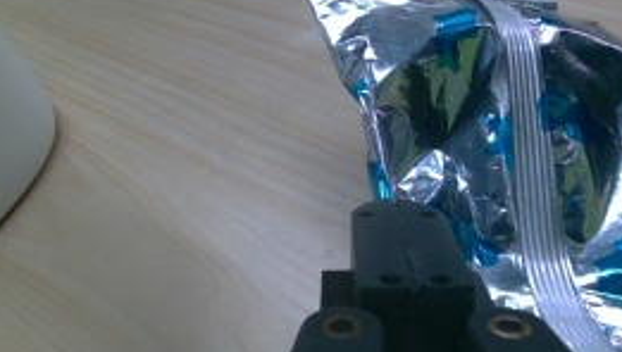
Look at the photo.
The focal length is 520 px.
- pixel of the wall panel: Not visible
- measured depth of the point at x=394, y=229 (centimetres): 9.3
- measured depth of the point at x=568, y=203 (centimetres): 11.7
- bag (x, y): x=558, y=165
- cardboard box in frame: No
